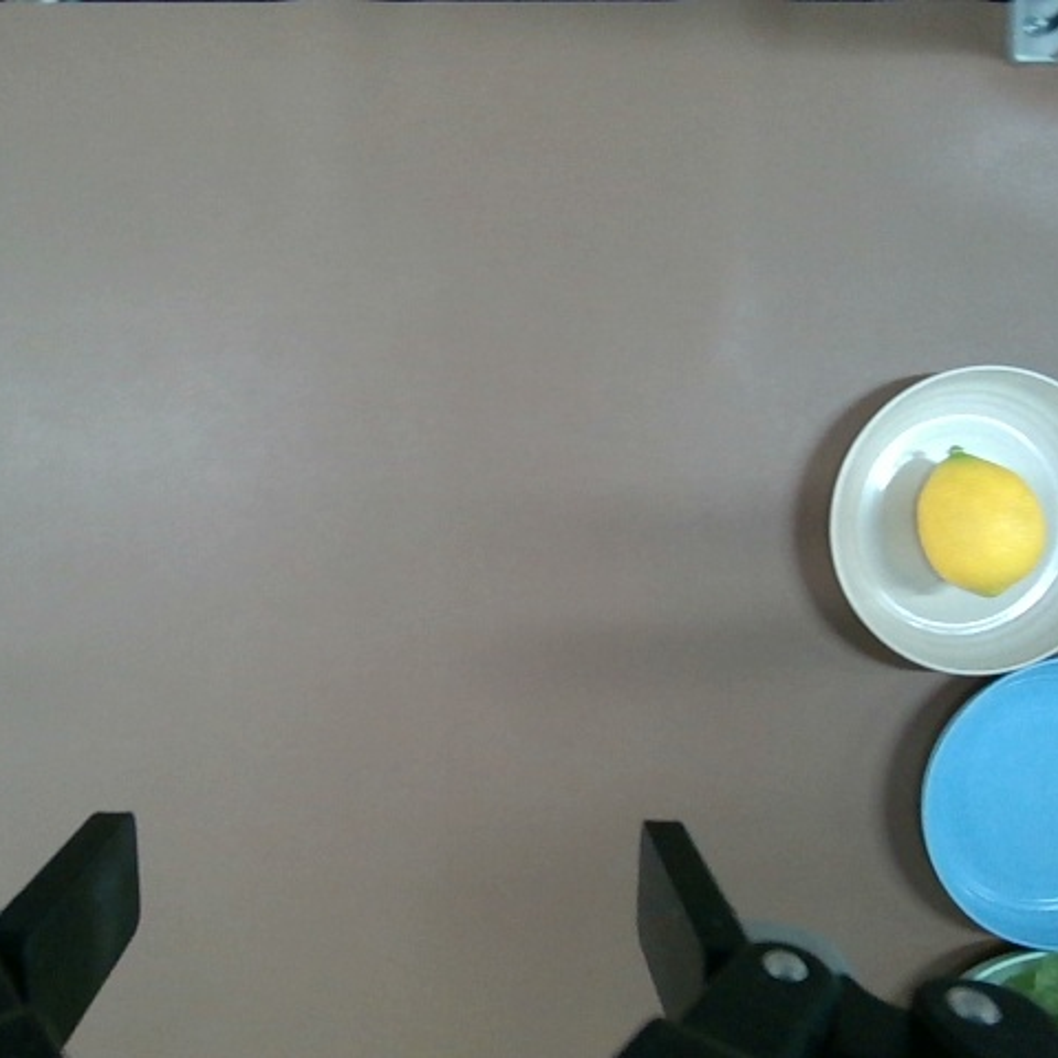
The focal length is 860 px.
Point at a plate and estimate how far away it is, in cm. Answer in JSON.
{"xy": [1012, 417], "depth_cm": 54.7}
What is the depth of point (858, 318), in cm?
55.2
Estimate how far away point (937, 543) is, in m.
0.523
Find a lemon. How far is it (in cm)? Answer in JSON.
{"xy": [981, 527], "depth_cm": 50.5}
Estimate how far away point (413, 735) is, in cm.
56.1
